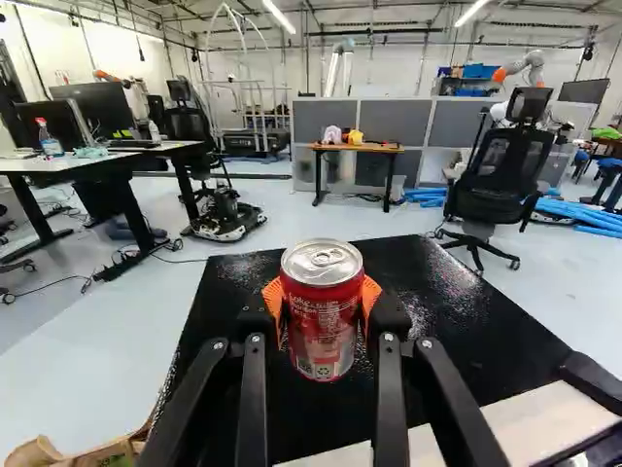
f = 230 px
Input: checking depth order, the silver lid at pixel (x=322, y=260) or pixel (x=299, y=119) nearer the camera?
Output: I'd say the silver lid at pixel (x=322, y=260).
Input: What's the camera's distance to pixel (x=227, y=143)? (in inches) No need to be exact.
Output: Depth: 205 inches.
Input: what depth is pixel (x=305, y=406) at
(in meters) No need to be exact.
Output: 0.22 meters, roughly.
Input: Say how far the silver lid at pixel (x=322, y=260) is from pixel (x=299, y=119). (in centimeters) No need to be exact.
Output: That's roughly 315 centimeters.
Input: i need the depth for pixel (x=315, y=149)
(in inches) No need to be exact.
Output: Approximately 98 inches.
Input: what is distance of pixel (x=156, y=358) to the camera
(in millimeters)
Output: 1103 millimeters from the camera.
